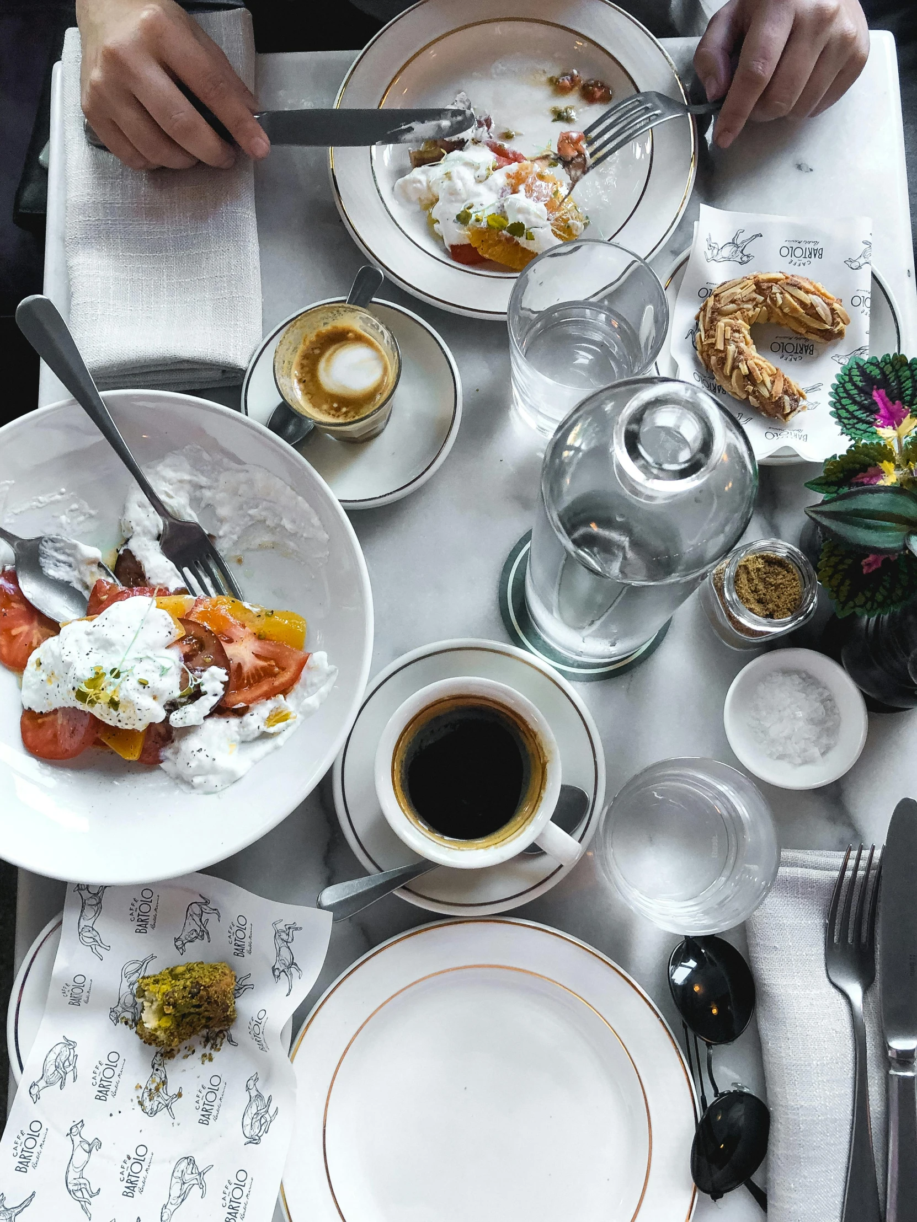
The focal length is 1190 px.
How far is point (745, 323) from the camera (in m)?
0.684
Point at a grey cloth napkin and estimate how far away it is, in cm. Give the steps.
Location: (161, 251)
Opposite edges: (165, 386), (198, 16)
Size in pixels = sqrt((198 - 165)^2 + (386 - 16)^2) = 371 px
Real size: about 21.5 cm
Depth = focal length * real size / size in pixels = 1190 * 21.5 / 371 = 69.0 cm
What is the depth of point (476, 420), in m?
0.712
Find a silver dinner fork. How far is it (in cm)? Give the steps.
Location: (85, 391)
Opposite edges: (24, 301), (234, 596)
Size in pixels = sqrt((234 - 24)^2 + (596 - 301)^2) = 362 px
Real size: about 19.2 cm
Depth = focal length * real size / size in pixels = 1190 * 19.2 / 362 = 63.1 cm
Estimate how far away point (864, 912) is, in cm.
65.3
